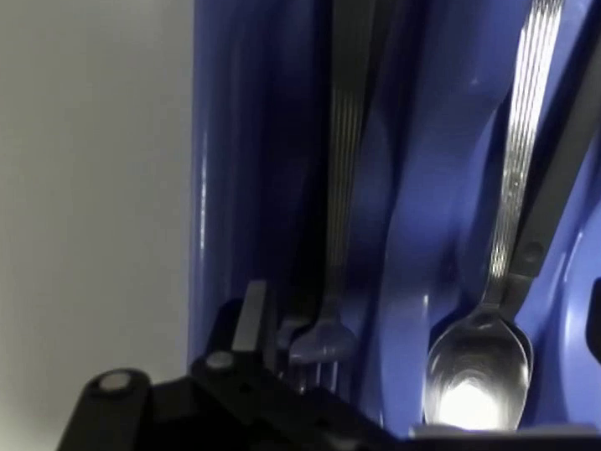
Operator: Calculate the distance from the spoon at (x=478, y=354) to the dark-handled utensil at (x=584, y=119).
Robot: 9.3cm
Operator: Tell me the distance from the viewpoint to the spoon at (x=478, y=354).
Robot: 21.7cm
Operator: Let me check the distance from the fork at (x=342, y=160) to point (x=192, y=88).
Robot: 5.5cm
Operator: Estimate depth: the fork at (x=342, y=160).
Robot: 19.1cm
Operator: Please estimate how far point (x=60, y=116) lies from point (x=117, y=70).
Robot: 2.6cm
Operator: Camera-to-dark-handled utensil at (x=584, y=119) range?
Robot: 18.9cm
